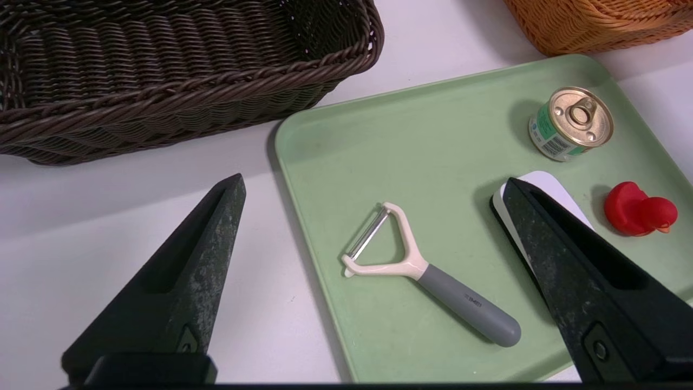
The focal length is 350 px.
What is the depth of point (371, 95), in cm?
32.9
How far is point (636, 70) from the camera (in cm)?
42.0
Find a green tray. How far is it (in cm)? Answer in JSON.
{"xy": [419, 148], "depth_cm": 32.7}
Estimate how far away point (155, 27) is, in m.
0.320
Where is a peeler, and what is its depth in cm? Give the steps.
Location: (491, 321)
Endpoints: (363, 234), (509, 346)
Size in the image = sqrt((509 - 363)**2 + (346 - 234)**2) = 184 px
Physical size ~ 13.6 cm
Depth = focal length * physical size / size in the image = 350 * 13.6 / 184 = 25.9 cm
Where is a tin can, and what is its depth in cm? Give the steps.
Location: (571, 123)
Endpoints: (543, 154), (599, 98)
Size in the image = sqrt((599 - 543)**2 + (154 - 98)**2) = 79 px
Physical size ~ 7.5 cm
Depth = focal length * physical size / size in the image = 350 * 7.5 / 79 = 33.2 cm
